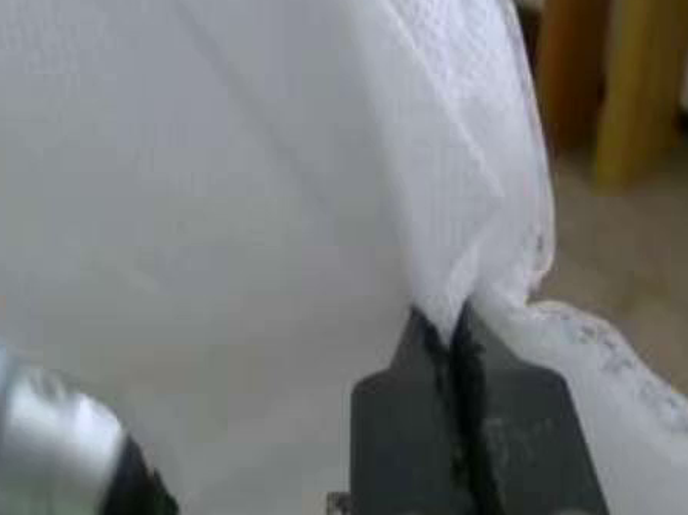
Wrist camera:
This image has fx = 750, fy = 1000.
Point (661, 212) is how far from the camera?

Approximately 1.630 m.

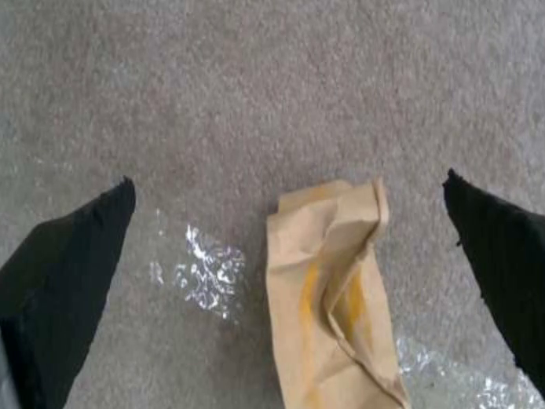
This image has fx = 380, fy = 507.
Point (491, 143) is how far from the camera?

Approximately 0.350 m.

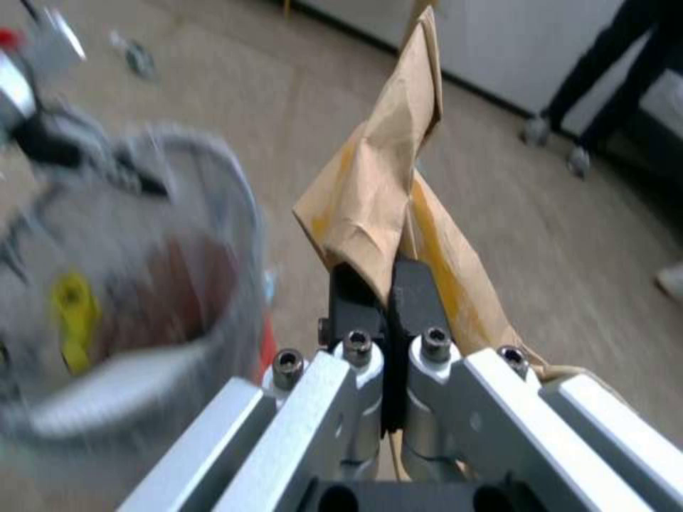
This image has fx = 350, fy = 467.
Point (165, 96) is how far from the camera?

Approximately 1.112 m.

